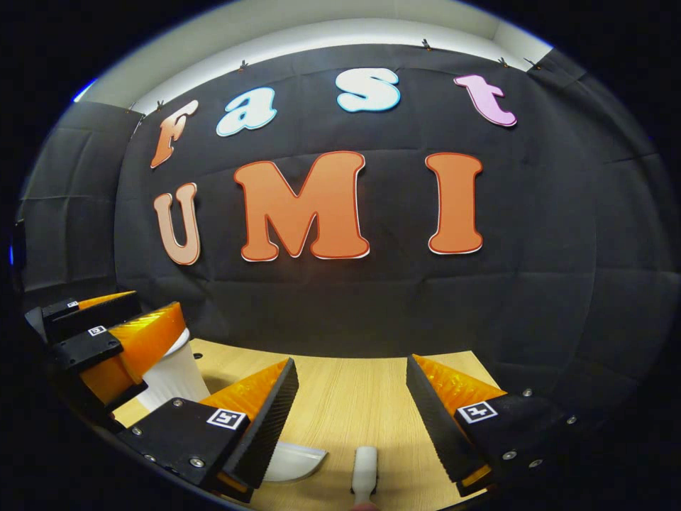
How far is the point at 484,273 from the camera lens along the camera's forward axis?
1.786 ft

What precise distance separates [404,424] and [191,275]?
81.8 cm

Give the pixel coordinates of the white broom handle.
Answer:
(364, 469)

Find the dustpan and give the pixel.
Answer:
(298,460)

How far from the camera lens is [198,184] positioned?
2.014 feet

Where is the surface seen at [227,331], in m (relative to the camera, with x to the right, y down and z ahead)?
(-0.410, 0.309, 0.708)

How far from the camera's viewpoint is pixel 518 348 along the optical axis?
561mm

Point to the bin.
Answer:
[175, 372]

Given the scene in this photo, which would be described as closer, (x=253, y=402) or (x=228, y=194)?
(x=253, y=402)

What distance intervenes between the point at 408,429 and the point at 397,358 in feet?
1.055

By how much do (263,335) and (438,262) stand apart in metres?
0.596

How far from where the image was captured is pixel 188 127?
0.577m

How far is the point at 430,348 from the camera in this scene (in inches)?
23.97

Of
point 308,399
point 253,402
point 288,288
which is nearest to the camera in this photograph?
point 253,402

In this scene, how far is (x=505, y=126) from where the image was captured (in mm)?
451

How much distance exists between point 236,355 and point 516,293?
3.160 ft

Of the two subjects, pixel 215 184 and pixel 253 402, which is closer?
pixel 253 402

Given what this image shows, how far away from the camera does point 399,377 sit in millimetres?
536

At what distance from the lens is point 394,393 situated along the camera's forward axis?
461 millimetres

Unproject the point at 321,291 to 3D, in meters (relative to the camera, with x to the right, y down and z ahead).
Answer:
(-0.052, 0.112, 0.619)
